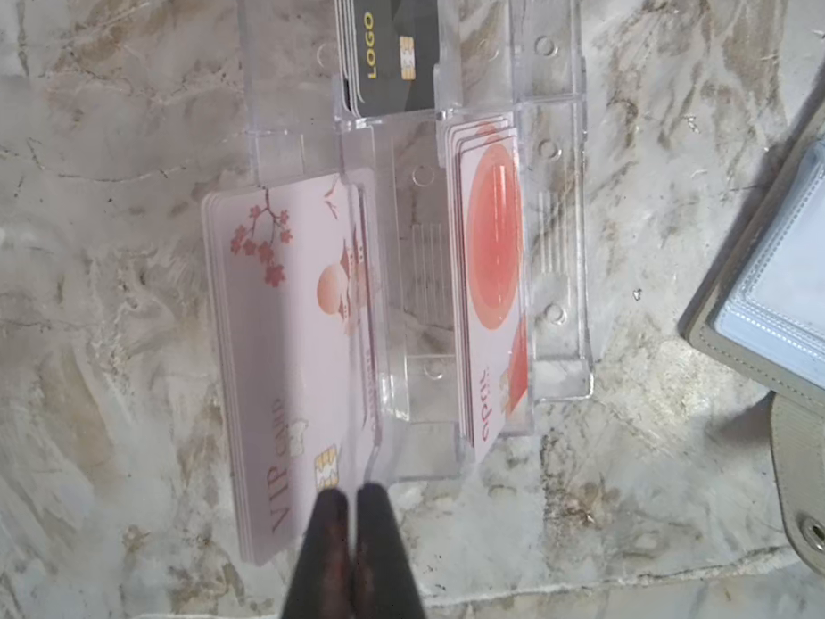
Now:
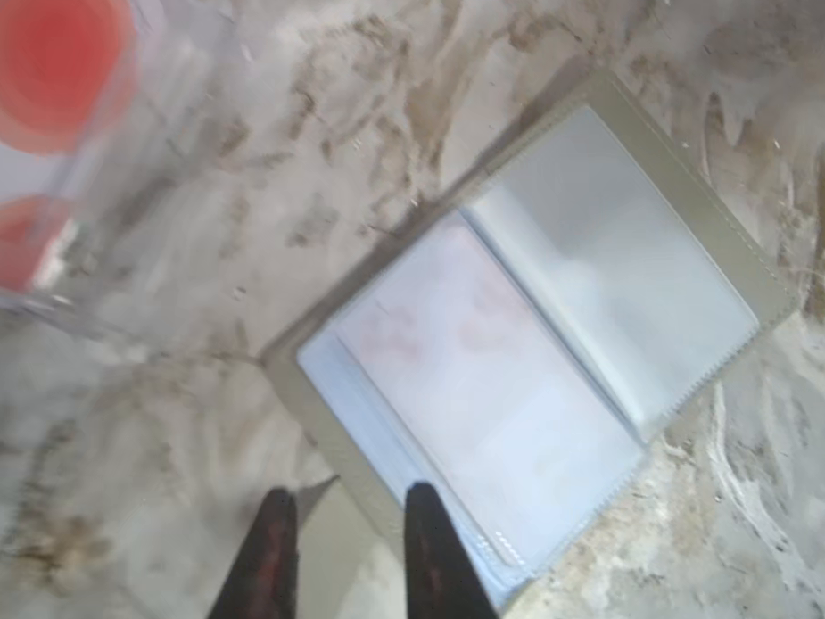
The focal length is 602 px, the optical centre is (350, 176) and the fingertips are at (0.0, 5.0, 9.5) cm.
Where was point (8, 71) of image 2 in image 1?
[488, 280]
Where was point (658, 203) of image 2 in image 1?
out of view
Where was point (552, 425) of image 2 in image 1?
out of view
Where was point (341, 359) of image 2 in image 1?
[756, 317]
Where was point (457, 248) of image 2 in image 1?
out of view
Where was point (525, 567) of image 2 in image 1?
out of view
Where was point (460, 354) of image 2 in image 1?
out of view
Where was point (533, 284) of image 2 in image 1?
out of view
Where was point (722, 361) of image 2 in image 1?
out of view
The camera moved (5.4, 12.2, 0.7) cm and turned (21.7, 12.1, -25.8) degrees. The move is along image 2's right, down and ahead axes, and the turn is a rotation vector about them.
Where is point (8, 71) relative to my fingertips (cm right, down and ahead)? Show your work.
Same point in image 1: (488, 280)
Lens distortion: small
With the camera's turn undone = (488, 280) rotated by (-21.7, -12.1, 25.8) degrees = (250, 564)
Disparity in y = 564 − 71 = 493 px
Pixels from centre = 564 − 176 = 388 px
Depth = (focal length × move down − pixels from centre × move ahead) ÷ disparity = (602 × 12.2 − 388 × 0.7) ÷ 493 = (7344.4 − 271.6) ÷ 493 = 7072.8 ÷ 493 = 14.3 cm
Right of the camera ≈ -8.1 cm
Down from the camera ≈ -2.3 cm
Offset = (right, down, depth) − fingertips = (-8.1, -2.3, 14.3) − (0.0, 5.0, 9.5) = (-8.1, -7.3, 4.8) cm
Would the fingertips close on that exact spot? no
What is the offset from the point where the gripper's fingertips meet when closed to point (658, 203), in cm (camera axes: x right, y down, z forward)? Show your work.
Same point in image 1: out of view, so can't triangulate
Depth ≈ 21.2 cm
Right of the camera = (x − centre x) × depth ÷ focal length = (658 − 350) × 21.2 ÷ 602 = 10.8 cm
Down from the camera = (y − centre y) × depth ÷ focal length = (203 − 176) × 21.2 ÷ 602 = 1.0 cm
Offset = (right, down, depth) − fingertips = (10.8, 1.0, 21.2) − (0.0, 5.0, 9.5) = (10.8, -4.0, 11.7) cm
Would the fingertips close on that exact spot? no
